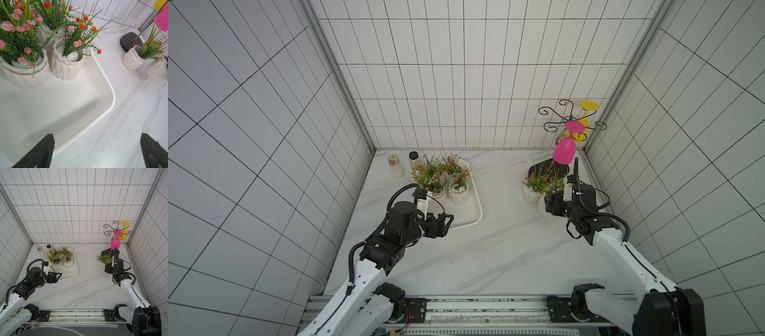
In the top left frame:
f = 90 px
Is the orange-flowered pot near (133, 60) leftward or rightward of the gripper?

Right for the orange-flowered pot near (133, 60).

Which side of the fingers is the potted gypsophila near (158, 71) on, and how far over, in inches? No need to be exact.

Estimate: 10 inches right.

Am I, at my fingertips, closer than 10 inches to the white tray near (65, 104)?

yes

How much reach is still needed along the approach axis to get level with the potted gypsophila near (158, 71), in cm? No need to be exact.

30 centimetres from the fingertips.

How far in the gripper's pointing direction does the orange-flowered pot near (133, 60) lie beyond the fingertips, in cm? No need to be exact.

About 37 centimetres, forward only.

